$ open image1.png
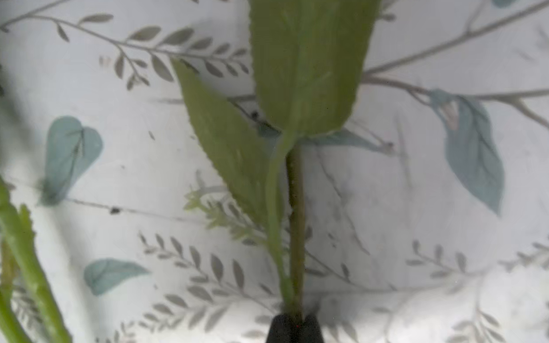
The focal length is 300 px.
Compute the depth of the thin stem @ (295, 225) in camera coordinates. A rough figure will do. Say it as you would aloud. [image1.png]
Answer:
ten centimetres
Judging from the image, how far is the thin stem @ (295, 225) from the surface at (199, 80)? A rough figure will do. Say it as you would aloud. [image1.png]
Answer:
five centimetres
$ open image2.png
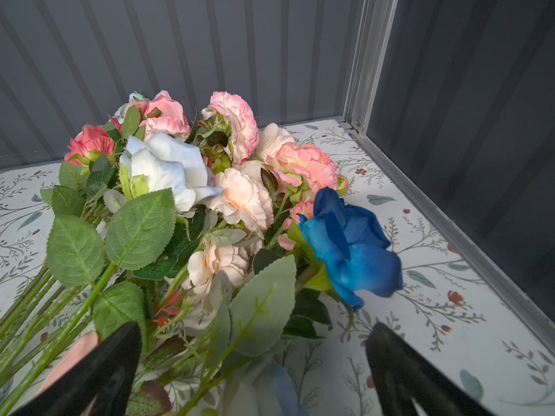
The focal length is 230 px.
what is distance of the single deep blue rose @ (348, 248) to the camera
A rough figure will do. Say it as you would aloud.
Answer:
fourteen centimetres
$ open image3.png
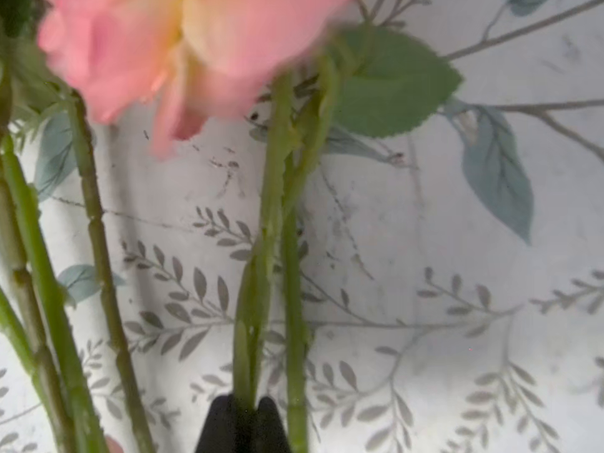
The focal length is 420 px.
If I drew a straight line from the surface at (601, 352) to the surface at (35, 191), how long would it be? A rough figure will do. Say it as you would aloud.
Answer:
sixteen centimetres
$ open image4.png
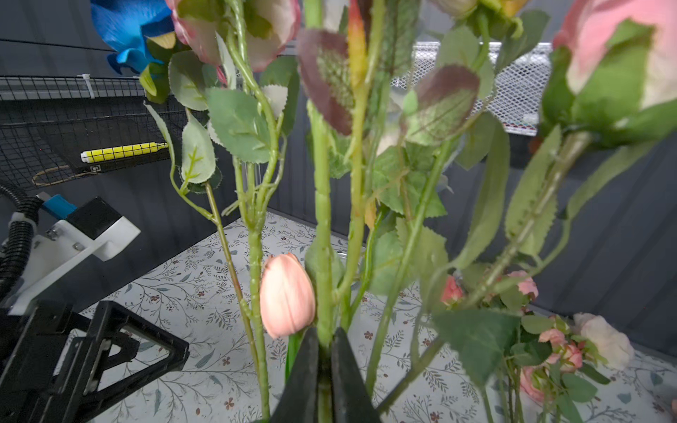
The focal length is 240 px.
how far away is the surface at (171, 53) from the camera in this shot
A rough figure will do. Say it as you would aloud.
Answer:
fifteen centimetres
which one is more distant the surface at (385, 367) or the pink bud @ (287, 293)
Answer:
the surface at (385, 367)
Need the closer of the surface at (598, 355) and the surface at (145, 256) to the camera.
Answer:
the surface at (598, 355)
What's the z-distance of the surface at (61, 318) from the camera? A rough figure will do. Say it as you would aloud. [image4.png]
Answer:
fifteen centimetres
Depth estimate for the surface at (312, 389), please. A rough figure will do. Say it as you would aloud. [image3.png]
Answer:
thirteen centimetres
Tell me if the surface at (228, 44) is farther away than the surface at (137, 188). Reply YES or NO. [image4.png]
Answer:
NO
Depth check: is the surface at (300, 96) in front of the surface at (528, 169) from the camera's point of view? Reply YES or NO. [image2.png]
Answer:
NO
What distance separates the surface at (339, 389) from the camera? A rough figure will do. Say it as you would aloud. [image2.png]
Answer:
seventeen centimetres
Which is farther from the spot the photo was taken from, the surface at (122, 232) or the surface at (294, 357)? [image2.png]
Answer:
the surface at (294, 357)
